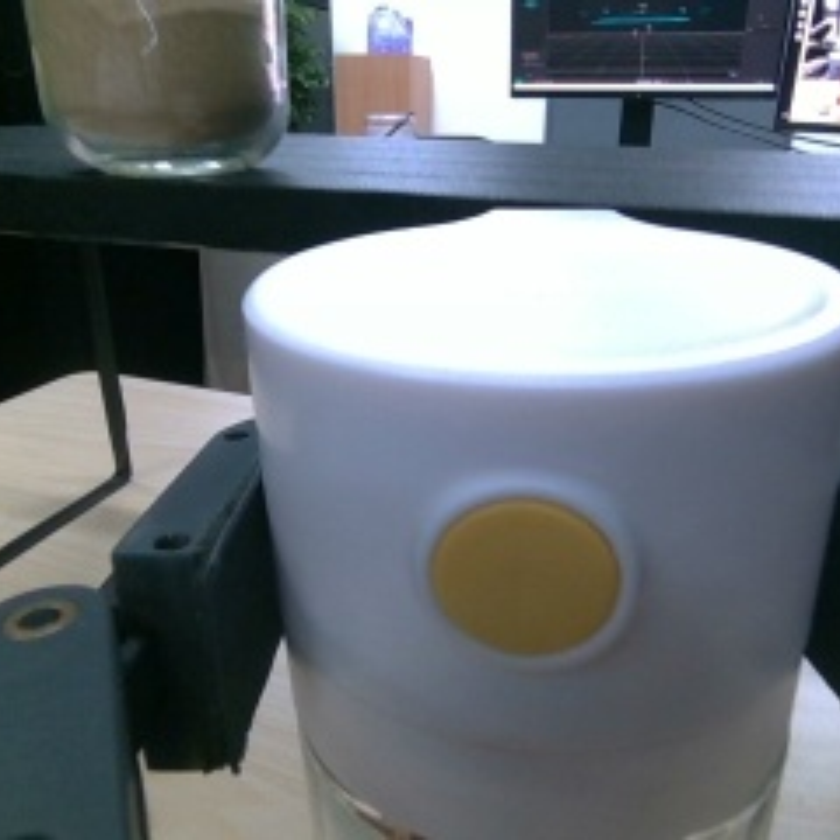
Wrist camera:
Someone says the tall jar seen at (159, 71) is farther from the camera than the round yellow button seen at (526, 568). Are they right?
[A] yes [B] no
A
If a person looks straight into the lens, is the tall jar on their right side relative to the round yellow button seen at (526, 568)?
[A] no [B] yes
B
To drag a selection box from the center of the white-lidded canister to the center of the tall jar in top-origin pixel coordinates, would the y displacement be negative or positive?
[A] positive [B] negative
B
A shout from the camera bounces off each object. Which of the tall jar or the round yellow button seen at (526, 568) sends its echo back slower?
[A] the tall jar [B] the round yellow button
A
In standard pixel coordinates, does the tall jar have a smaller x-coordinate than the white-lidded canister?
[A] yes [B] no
A
